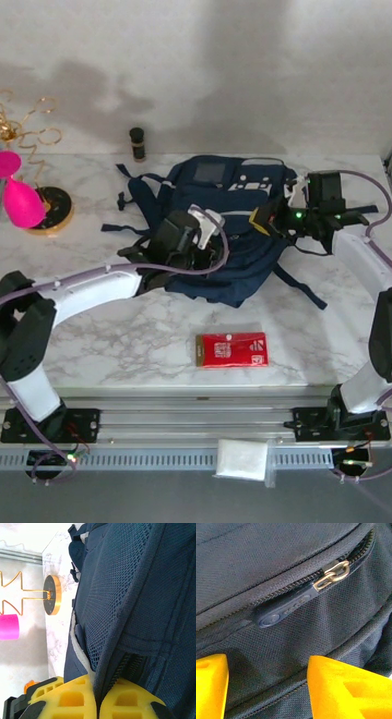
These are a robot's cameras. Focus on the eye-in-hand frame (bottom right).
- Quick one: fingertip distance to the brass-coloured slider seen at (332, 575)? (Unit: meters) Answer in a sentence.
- From the fingertips, the distance to the brass-coloured slider seen at (332, 575) comes to 0.048 m.
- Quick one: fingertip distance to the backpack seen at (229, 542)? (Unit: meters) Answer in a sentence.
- From the fingertips, the distance to the backpack seen at (229, 542) comes to 0.056 m.
